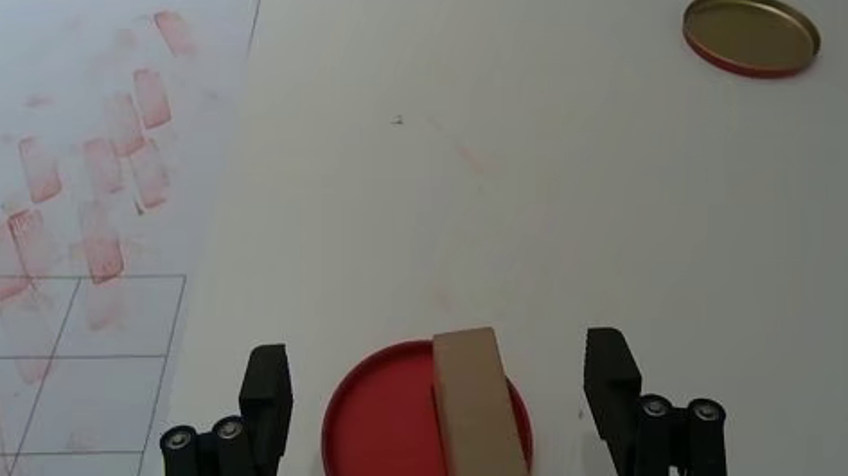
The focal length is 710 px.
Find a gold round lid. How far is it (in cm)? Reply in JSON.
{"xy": [748, 35], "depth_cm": 34.9}
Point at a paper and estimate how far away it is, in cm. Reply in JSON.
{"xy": [9, 232], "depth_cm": 27.8}
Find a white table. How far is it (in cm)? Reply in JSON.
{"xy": [439, 15], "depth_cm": 36.0}
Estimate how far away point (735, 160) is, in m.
0.30
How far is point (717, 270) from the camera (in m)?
0.27
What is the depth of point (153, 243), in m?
0.28
